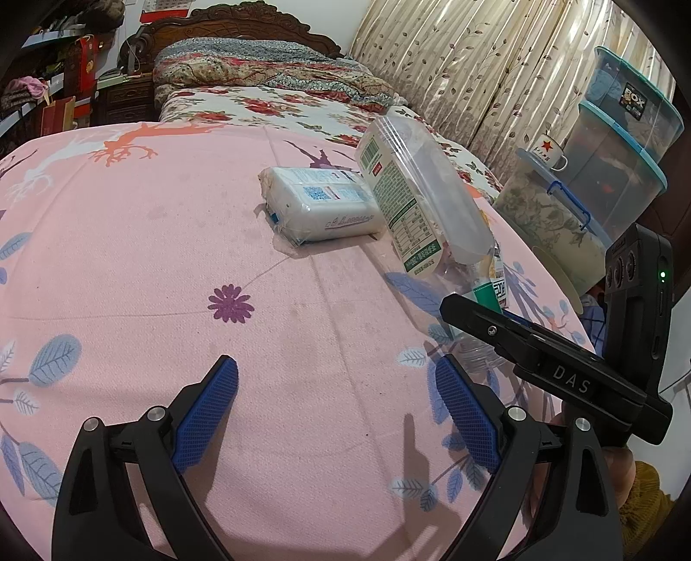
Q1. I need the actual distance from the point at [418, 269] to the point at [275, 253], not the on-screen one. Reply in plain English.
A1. The distance is about 10.0 cm.

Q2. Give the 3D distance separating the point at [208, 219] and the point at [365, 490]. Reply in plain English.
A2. Best guess: 20.3 cm.

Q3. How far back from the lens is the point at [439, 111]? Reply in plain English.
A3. 134.7 cm from the camera.

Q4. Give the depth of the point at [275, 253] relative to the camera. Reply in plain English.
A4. Close to 18.1 cm.

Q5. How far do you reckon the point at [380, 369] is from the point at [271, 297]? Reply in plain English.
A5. I get 7.8 cm.

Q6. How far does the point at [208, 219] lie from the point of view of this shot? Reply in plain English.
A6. Around 17.9 cm.

